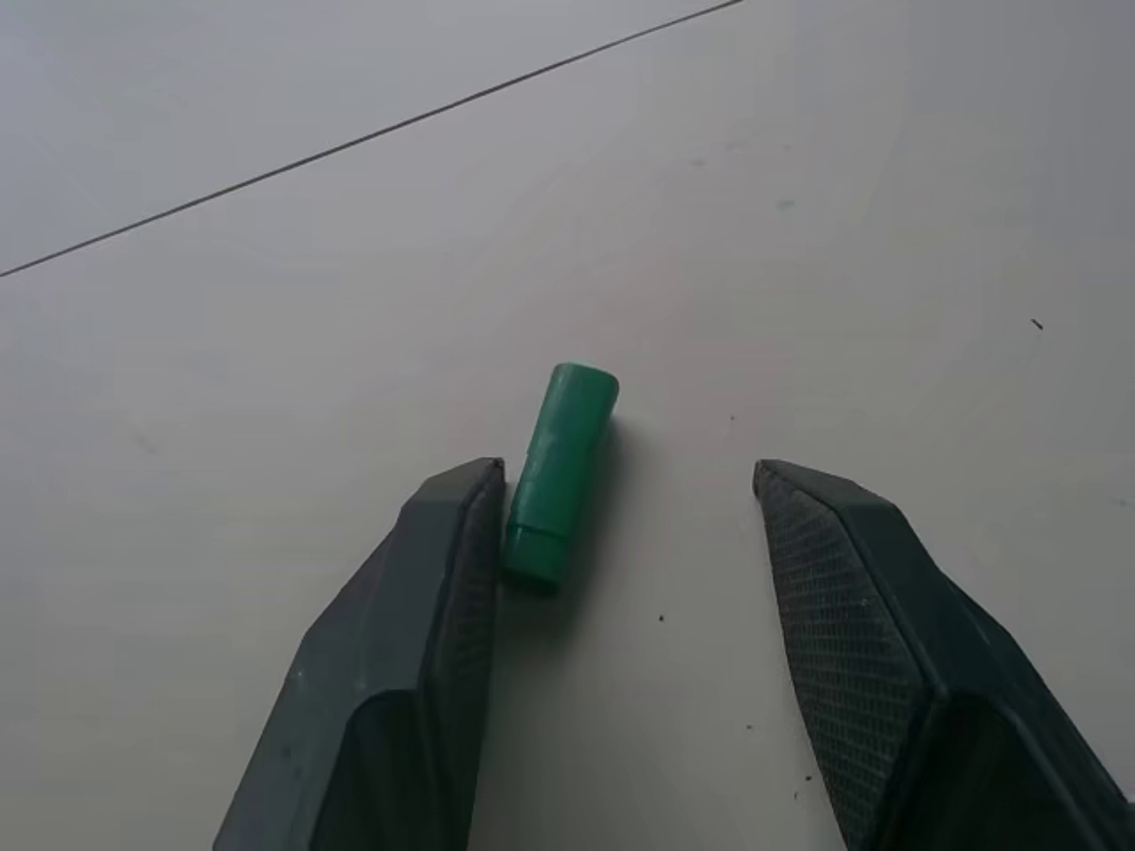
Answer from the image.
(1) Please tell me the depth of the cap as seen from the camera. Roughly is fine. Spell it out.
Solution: ten centimetres
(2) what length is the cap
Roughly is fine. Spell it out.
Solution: three centimetres
